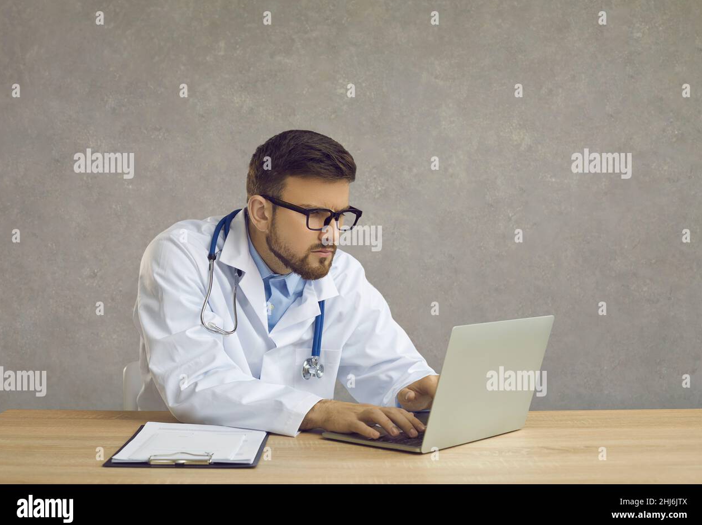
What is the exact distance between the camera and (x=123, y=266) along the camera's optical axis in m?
3.25

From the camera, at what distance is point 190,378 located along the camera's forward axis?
1491mm

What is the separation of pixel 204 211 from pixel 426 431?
230cm

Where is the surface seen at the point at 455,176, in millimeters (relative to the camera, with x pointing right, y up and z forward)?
(512, 423, 3306)

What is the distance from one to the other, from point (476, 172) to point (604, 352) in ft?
3.61

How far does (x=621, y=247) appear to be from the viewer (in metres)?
3.35

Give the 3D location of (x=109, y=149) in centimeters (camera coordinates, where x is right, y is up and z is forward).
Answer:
(-115, 54, 322)

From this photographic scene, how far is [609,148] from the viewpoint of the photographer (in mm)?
3327

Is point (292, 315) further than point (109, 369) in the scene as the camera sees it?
No

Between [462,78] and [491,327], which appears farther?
[462,78]

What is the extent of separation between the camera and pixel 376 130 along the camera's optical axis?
3281mm

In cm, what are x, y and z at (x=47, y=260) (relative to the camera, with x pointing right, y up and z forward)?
(-145, 1, 324)

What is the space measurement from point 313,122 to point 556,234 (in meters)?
1.31

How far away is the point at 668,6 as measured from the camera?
131 inches

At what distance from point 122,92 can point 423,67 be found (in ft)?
4.76

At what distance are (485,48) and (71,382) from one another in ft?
8.46

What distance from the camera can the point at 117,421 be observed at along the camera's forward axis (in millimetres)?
1510

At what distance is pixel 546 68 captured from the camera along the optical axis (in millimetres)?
3309

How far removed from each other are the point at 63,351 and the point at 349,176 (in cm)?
213

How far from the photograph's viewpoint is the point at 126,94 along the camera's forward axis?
322 cm
